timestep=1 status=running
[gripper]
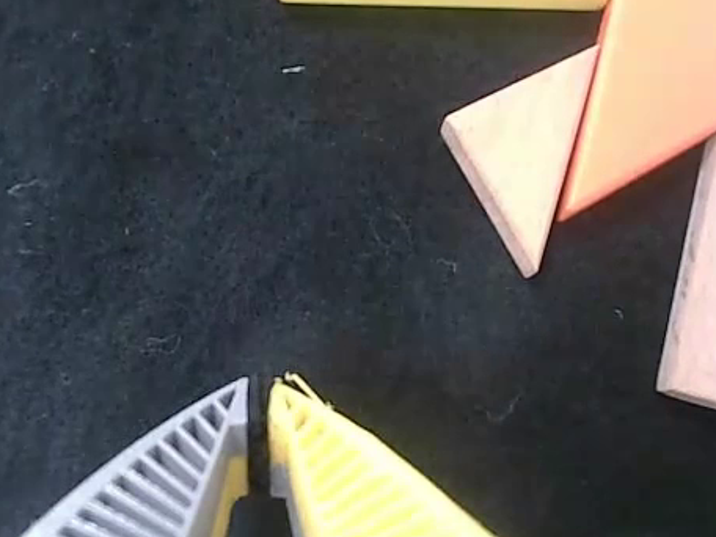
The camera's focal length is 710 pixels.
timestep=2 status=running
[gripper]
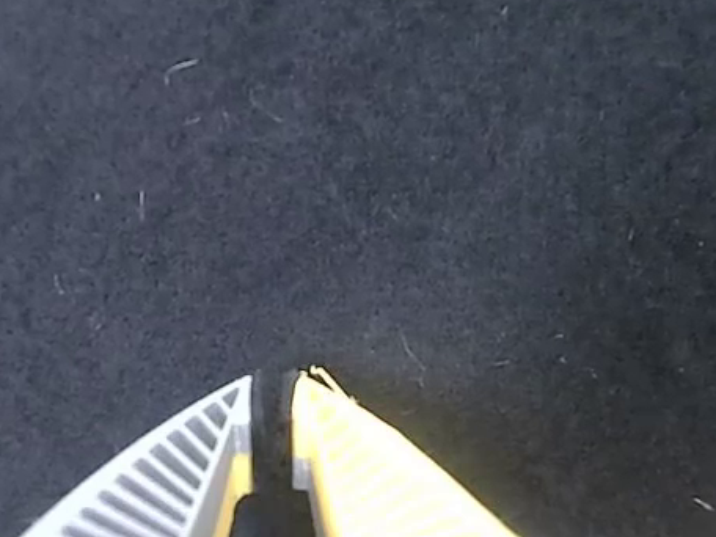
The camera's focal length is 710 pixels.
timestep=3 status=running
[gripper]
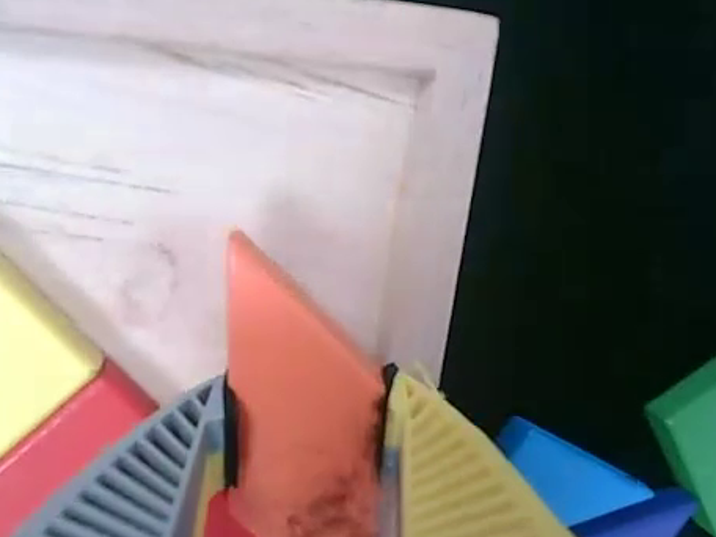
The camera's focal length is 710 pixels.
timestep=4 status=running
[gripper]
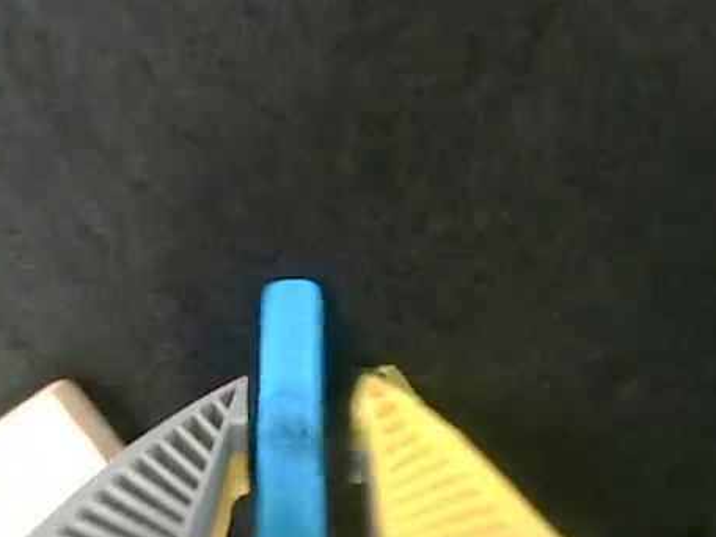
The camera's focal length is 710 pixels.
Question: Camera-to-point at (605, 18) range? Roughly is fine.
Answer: 11 cm.

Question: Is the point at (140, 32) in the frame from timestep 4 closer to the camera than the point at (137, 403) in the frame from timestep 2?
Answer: Yes.

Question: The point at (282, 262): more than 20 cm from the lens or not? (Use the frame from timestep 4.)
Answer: No.

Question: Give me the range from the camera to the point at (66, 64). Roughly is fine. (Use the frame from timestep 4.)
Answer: 10 cm.

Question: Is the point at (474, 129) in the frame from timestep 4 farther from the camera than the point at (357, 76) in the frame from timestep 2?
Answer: No.

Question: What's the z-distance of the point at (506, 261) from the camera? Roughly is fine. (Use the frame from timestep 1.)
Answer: 15 cm.

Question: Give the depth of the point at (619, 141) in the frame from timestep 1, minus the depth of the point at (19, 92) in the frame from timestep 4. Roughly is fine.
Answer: 5 cm.

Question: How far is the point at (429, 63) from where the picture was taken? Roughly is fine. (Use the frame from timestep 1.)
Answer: 15 cm.

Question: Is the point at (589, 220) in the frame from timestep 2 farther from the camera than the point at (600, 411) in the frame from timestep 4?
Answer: Yes.

